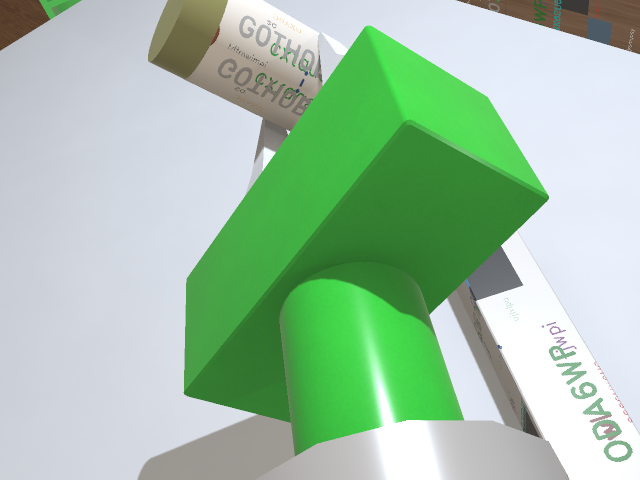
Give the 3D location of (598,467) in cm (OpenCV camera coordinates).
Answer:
(13.3, 10.8, 32.0)

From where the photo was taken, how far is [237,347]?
202 millimetres

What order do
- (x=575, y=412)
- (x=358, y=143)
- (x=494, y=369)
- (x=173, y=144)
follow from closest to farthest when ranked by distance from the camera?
1. (x=358, y=143)
2. (x=575, y=412)
3. (x=494, y=369)
4. (x=173, y=144)

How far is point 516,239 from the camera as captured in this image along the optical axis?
0.417m

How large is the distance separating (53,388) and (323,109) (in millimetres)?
360

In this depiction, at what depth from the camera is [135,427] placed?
43.6cm

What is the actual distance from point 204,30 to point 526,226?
297mm

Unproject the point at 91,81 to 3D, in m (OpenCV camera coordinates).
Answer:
(-0.247, -0.172, 0.727)

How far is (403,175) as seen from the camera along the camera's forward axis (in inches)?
6.55

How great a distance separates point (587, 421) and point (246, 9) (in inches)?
9.97

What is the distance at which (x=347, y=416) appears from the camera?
147 millimetres

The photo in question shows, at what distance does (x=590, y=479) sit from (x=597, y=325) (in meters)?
0.120

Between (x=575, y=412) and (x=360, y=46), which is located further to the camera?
(x=575, y=412)

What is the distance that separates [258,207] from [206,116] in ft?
1.465

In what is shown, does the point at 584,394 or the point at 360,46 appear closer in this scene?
the point at 360,46

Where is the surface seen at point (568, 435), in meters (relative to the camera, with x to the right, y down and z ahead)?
(0.123, 0.097, 0.333)

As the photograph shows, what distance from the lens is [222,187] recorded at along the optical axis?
0.569 m

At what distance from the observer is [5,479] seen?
0.432m

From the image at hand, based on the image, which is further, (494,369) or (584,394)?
(494,369)

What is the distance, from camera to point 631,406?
1.231 ft

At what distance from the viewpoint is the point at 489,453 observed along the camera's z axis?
0.400 ft

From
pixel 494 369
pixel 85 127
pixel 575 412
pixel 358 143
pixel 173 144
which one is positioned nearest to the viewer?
pixel 358 143
